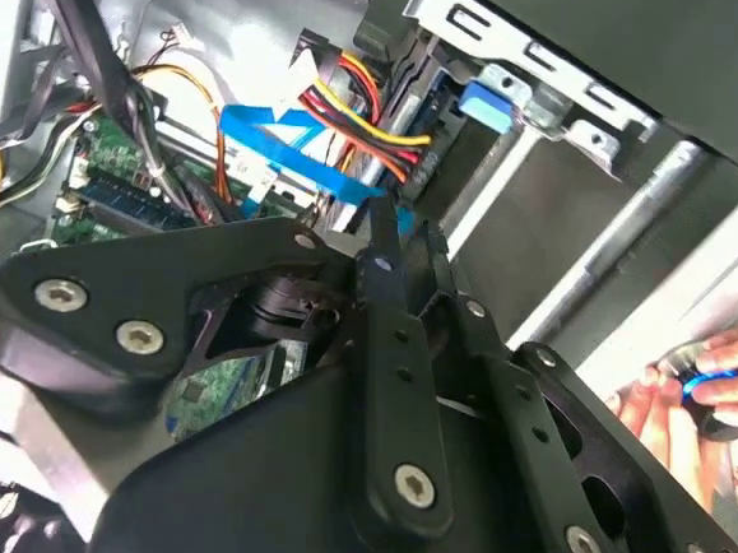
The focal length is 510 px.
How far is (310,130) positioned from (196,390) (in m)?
0.253

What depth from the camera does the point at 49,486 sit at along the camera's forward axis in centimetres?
7.3

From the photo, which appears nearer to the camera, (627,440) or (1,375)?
(1,375)

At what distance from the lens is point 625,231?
0.550 ft

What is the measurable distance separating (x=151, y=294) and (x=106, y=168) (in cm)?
28.2

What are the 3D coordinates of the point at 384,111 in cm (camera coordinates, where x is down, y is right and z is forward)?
(-7.2, 0.7, 21.8)

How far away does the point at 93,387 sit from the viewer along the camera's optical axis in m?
0.064

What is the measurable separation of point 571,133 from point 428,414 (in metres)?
0.122

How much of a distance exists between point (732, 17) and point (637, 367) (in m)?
0.342

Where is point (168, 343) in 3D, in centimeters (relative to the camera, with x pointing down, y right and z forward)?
(0.9, -2.8, 7.0)

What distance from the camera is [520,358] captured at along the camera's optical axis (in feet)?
0.391

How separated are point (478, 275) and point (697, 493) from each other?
0.265 metres

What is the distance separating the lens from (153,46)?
0.285 m

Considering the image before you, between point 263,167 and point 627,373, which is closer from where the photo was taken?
point 263,167

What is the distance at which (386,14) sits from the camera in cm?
13.4

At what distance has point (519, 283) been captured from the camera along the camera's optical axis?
0.797 feet

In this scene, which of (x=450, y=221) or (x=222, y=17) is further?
(x=222, y=17)

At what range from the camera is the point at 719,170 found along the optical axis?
0.151 metres

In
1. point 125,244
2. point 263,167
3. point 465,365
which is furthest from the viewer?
point 263,167

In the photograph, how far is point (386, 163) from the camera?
0.170 metres

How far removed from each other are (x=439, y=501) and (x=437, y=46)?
0.490 ft

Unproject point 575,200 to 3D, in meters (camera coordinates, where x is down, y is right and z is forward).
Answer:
(-0.034, 0.091, 0.223)

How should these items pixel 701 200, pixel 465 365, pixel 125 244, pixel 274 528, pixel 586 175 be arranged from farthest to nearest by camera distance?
1. pixel 586 175
2. pixel 701 200
3. pixel 465 365
4. pixel 125 244
5. pixel 274 528
